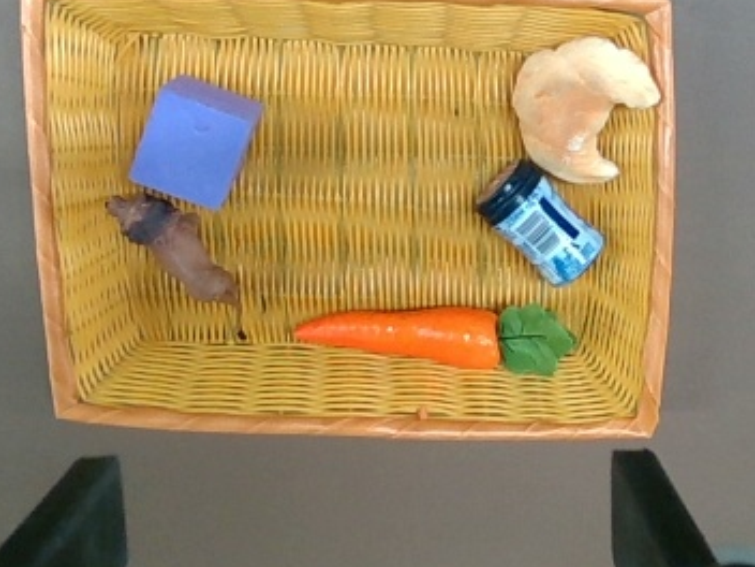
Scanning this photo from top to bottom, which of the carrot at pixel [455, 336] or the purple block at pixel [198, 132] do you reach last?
the carrot
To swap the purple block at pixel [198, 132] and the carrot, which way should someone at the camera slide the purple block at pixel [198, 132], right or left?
right
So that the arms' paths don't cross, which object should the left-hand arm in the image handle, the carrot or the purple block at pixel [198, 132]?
the purple block
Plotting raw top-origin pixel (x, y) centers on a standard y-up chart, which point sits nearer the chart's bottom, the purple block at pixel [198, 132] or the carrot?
the purple block
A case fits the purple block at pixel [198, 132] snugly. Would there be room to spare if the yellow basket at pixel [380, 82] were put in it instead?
no
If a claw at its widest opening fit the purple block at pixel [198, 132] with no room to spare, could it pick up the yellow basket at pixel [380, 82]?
no
